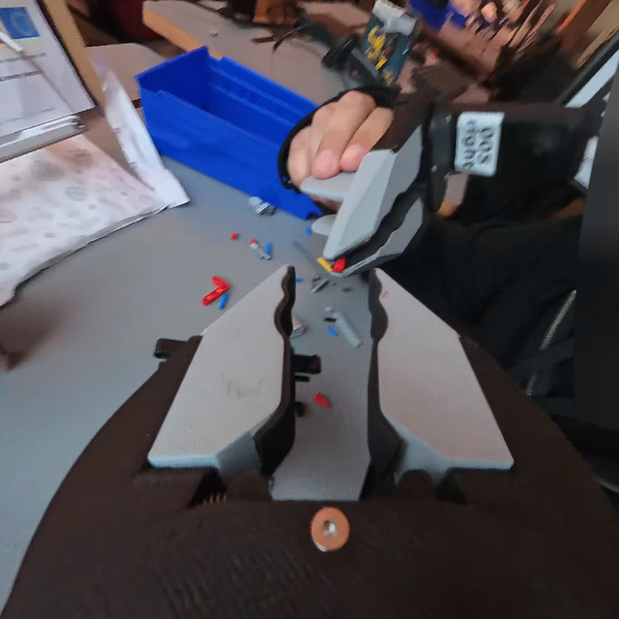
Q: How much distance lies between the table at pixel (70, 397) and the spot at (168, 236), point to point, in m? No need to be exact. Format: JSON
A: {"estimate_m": 0.22}
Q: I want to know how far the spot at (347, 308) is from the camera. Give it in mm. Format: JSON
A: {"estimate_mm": 472}
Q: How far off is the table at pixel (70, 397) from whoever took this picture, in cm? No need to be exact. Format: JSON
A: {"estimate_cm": 30}
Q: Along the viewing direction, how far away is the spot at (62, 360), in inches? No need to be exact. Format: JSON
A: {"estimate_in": 12}
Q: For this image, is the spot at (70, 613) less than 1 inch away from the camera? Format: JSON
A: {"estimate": false}
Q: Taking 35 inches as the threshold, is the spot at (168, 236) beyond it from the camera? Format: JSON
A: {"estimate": false}
